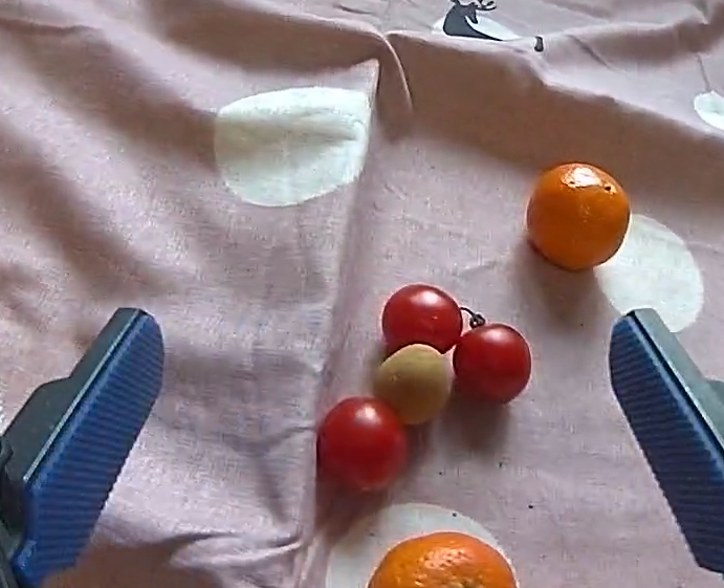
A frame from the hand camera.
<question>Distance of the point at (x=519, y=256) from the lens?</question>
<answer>About 282 mm</answer>
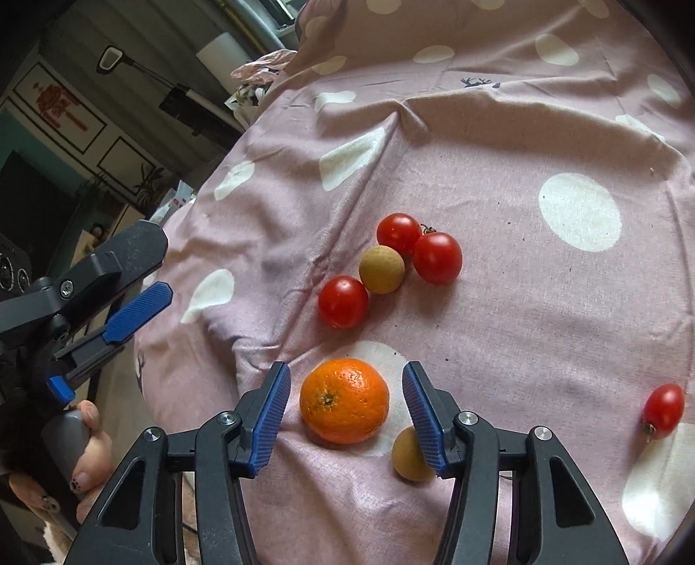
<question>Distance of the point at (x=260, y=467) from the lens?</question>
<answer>About 67 mm</answer>
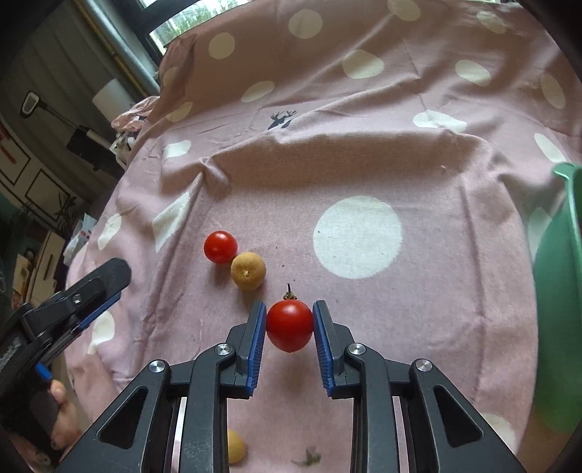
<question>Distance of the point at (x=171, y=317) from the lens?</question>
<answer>About 173 mm</answer>
